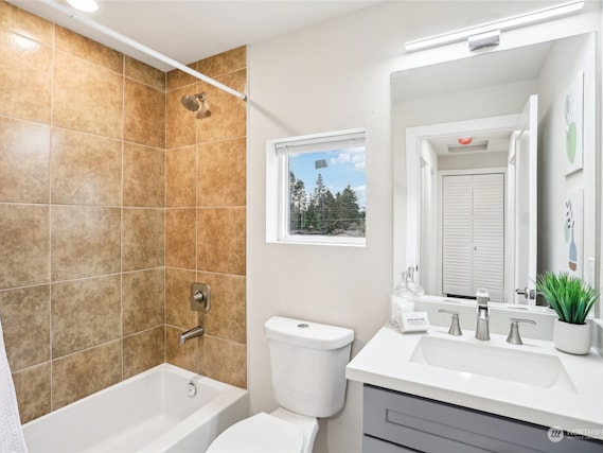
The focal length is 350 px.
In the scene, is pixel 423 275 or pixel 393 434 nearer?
pixel 393 434

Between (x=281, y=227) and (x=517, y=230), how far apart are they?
3.81 feet

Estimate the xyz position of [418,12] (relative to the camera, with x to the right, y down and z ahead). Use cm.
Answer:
(50, -93, 154)

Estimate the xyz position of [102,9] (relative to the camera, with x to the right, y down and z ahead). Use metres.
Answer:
(-0.95, -1.03, 1.62)

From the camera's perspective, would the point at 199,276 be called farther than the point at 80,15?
Yes

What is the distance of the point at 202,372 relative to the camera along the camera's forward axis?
214cm

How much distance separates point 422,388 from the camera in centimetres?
103

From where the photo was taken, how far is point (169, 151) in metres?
2.29

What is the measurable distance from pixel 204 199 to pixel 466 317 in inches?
60.4

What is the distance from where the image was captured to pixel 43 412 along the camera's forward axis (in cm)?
168

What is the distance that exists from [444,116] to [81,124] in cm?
183

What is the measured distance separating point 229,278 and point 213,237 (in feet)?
0.89

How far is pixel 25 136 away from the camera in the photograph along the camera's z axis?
1612 millimetres

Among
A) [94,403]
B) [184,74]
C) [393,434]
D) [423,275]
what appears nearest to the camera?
[393,434]

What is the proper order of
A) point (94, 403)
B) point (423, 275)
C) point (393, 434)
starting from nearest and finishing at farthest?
point (393, 434) → point (423, 275) → point (94, 403)

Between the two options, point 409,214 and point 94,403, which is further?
point 94,403

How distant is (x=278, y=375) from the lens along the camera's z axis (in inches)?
66.0

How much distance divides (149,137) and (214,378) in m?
1.56

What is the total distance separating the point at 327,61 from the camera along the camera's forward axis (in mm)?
1743

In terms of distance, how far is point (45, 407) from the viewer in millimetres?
1688

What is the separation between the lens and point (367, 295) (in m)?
1.65

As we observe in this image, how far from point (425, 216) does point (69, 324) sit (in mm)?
1865

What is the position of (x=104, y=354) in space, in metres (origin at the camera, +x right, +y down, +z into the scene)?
(-1.13, 0.73, 1.96)
